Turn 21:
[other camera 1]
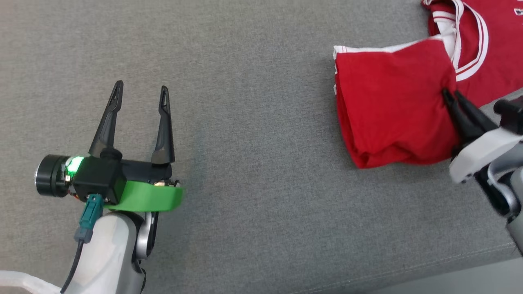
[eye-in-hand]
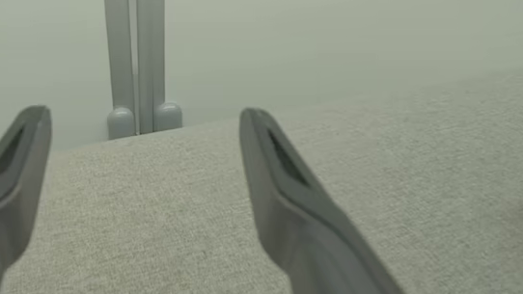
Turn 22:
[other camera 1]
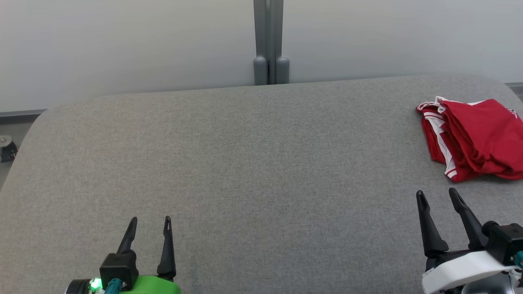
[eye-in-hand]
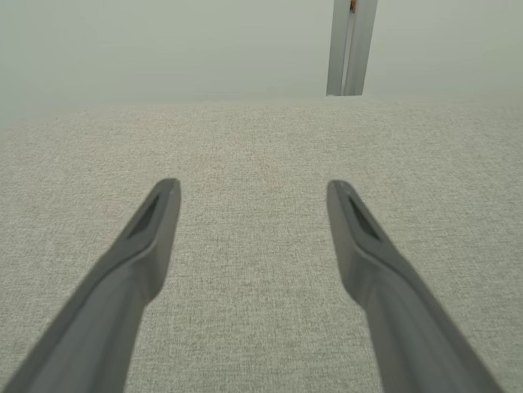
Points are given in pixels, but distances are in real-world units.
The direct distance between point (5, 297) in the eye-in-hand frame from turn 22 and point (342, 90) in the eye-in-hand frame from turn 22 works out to 0.71m.
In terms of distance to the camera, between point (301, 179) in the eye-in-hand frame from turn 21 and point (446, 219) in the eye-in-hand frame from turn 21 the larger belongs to point (446, 219) in the eye-in-hand frame from turn 21.
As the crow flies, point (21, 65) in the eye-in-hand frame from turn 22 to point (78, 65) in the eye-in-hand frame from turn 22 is 0.12m.
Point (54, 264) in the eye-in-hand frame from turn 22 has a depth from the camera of 0.24m.
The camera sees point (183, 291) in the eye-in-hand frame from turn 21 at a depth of 0.23m.
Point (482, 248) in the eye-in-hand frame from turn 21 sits 0.28m from the camera.
